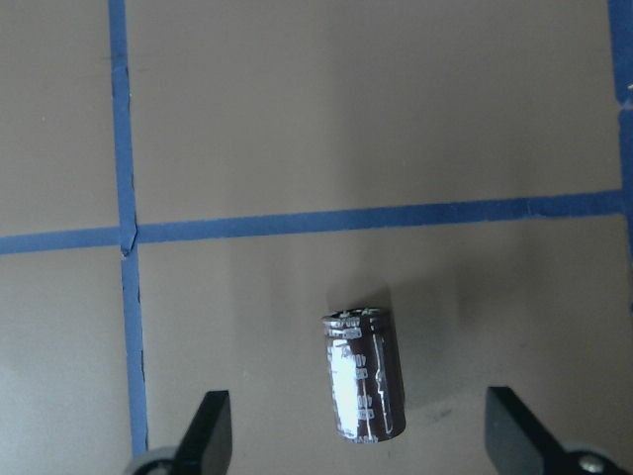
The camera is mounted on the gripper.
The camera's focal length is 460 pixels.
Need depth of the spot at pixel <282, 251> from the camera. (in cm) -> 22.1 centimeters.
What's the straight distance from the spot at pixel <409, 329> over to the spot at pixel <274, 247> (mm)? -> 74 millimeters.
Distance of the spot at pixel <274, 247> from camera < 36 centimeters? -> Yes.
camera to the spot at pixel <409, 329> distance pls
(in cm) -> 21.0 centimeters.
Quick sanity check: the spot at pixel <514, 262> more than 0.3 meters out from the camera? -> No.
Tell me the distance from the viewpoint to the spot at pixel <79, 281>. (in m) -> 0.242 meters.
